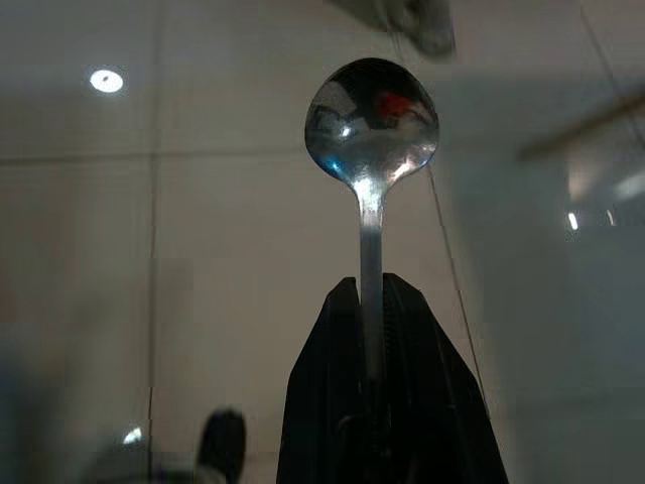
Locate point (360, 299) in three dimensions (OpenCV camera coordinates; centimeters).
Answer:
(0.8, 1.4, 9.2)

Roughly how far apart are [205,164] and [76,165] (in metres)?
0.273

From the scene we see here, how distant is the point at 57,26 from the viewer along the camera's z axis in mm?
917

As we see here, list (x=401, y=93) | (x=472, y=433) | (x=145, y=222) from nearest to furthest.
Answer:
1. (x=472, y=433)
2. (x=401, y=93)
3. (x=145, y=222)

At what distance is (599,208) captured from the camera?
0.891 m

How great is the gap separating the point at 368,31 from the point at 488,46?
0.952ft

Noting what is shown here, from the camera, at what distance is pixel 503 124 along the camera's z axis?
3.002ft

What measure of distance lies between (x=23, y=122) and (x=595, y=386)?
1.313m

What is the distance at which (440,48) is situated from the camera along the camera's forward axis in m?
0.964

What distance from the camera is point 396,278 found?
0.332ft

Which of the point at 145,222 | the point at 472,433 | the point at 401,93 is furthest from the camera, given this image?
the point at 145,222

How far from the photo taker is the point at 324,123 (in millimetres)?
121

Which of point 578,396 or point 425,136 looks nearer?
point 425,136

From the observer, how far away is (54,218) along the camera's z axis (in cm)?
83.4

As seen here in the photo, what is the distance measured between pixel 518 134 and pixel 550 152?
8.1 centimetres

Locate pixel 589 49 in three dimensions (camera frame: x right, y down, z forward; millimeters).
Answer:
(648, -452, 1005)

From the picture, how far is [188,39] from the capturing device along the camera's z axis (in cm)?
92.1

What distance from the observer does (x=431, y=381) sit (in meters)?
0.072

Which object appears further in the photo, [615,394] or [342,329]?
[615,394]

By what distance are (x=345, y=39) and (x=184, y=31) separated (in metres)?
0.364

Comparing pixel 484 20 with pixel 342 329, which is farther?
pixel 484 20

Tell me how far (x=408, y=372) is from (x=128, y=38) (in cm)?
106.2

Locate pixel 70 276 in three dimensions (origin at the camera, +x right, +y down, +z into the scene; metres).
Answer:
(-0.497, 0.081, 0.803)
